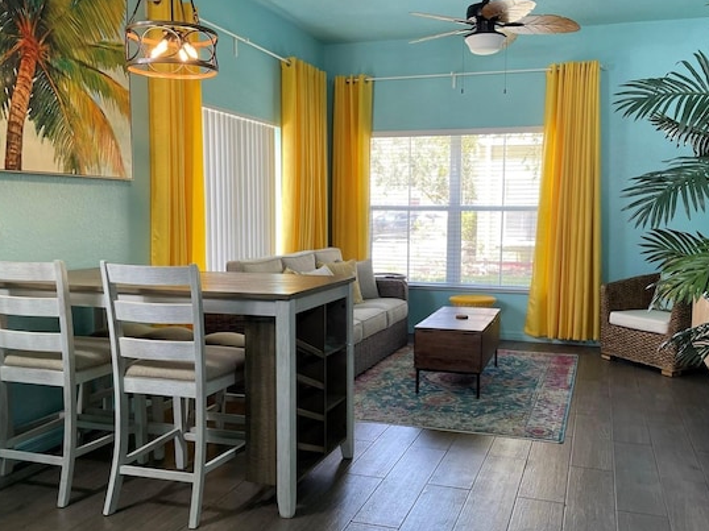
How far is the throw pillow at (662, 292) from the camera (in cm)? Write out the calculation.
Opposite edges: (662, 273), (662, 311)
Physical span ≈ 30.5 cm
Span in pixels = 311 - 273 = 38 px
Focal length ≈ 660 px
Distance = focal length · physical span / span in pixels = 660 · 30.5 / 38 = 529.7 cm
